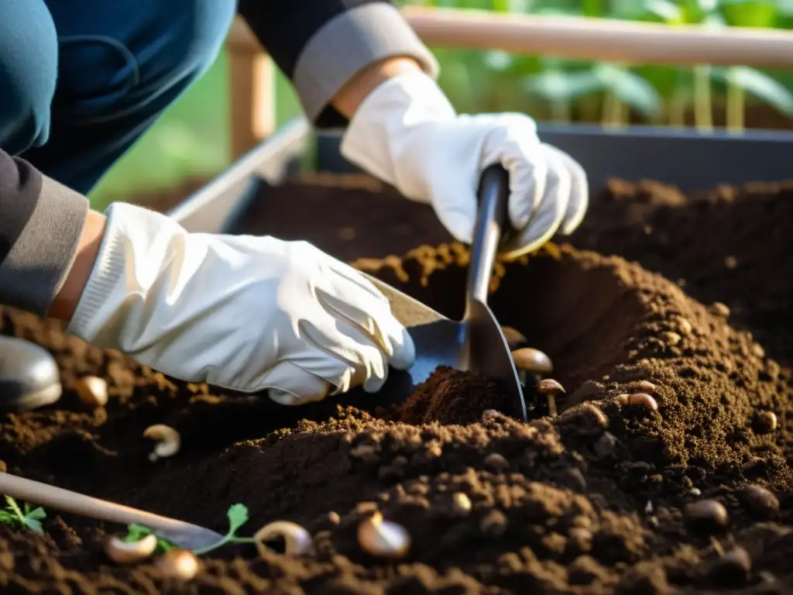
Would you mind estimating how wide the brown wooden post seen at (x=250, y=90) is? Reply in plain English.
Around 0.051m across.
What's the distance between the metal trowel seen at (x=478, y=318) and the small mushroom seen at (x=286, y=533)? Reply in plain English.
Looks like 0.247m.
Would the metal trowel seen at (x=478, y=318) make it through a 0.051m-wide passage? (Y/N)
N
What's the camera depth reading for the second white gardening glove seen at (x=237, y=310)? Reply in plain English.
Maybe 0.869m.
How wide do my fingers need to spread to hold the second white gardening glove seen at (x=237, y=310)? Reply in plain English.
Just about 0.093m.
Is the small sprout in soil seen at (x=233, y=527) nearer to the camera than the metal trowel seen at (x=478, y=318), or the other way round? Reply in plain English.
The small sprout in soil sits closer.
What length does the small mushroom seen at (x=286, y=533) have? Reply in plain English.
Roughly 0.030m at its longest.
